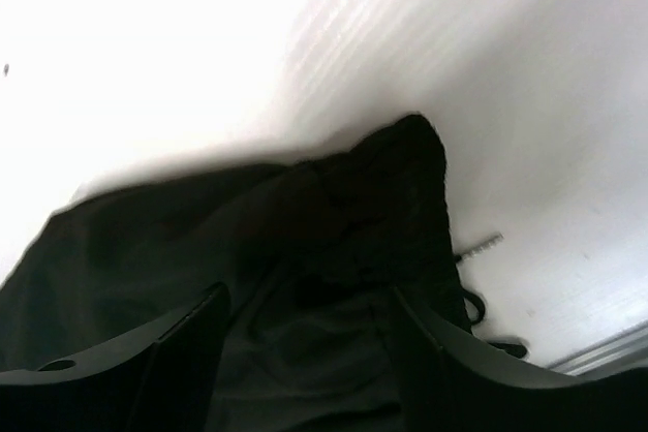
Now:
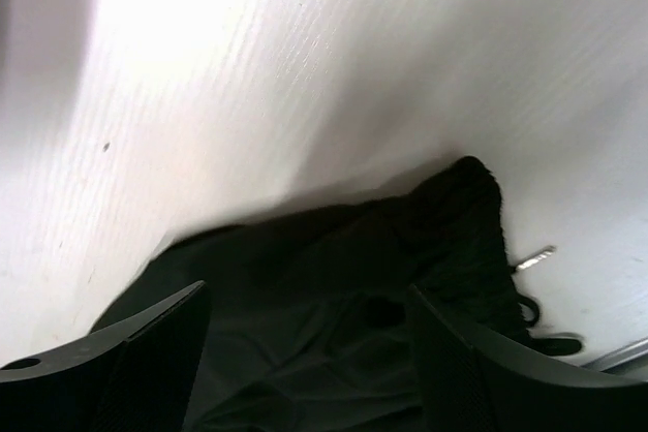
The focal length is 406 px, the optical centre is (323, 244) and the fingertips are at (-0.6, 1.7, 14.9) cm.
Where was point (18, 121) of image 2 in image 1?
out of view
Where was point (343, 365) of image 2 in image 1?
[269, 356]
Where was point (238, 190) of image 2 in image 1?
[164, 142]
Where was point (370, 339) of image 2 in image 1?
[296, 323]
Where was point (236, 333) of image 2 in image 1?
[143, 305]
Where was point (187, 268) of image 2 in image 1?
[91, 222]
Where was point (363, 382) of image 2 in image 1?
[291, 378]
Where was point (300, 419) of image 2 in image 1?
[224, 423]
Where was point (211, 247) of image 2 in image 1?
[120, 200]
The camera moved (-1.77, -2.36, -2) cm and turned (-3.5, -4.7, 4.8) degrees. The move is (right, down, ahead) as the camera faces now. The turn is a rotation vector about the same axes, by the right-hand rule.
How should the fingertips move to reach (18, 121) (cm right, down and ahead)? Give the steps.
Match in image 1: out of view, so can't triangulate
Depth by eye: about 17.8 cm
Right of the camera: about -13.6 cm
Down from the camera: about -5.5 cm
Offset = (right, down, depth) - fingertips = (-13.6, -5.5, 17.8) - (-0.6, 1.7, 14.9) = (-13.0, -7.2, 2.9) cm
Between the fingers? no
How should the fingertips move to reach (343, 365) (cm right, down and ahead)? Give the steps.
Match in image 1: (269, 356)
Lens distortion: small
Without the rotation = (269, 356) rotated by (3.5, 4.7, -4.8) degrees = (311, 332)
Parallax in y = 332 - 365 = -33 px
Pixels from centre = 332 - 244 = 88 px
Depth = (focal length * move down - pixels from centre * move ahead) / parallax = (406 * (-2.36) - 88 * (-2)) / (-33) = (-958.16 - (-176)) / (-33) = -782.16 / (-33) = 23.7 cm
Right of the camera = (x - centre x) * depth / focal length = (343 - 323) * 23.7 / 406 = 1.2 cm
Down from the camera = (y - centre y) * depth / focal length = (365 - 244) * 23.7 / 406 = 7.1 cm
Offset = (right, down, depth) - fingertips = (1.2, 7.1, 23.7) - (-0.6, 1.7, 14.9) = (1.8, 5.4, 8.8) cm
Between the fingers? no
